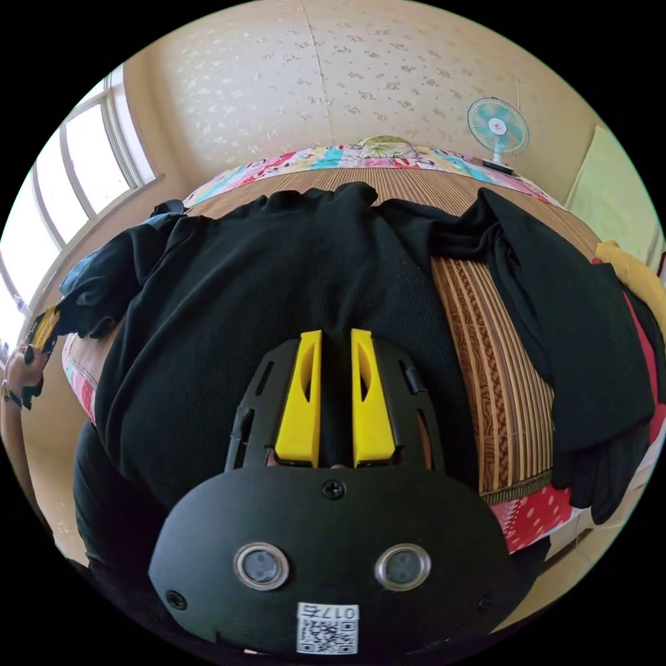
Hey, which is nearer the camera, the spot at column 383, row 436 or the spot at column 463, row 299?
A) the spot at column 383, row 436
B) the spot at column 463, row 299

A)

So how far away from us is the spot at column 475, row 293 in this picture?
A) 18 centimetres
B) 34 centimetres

A)

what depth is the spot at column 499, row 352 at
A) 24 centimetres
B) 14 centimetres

B)

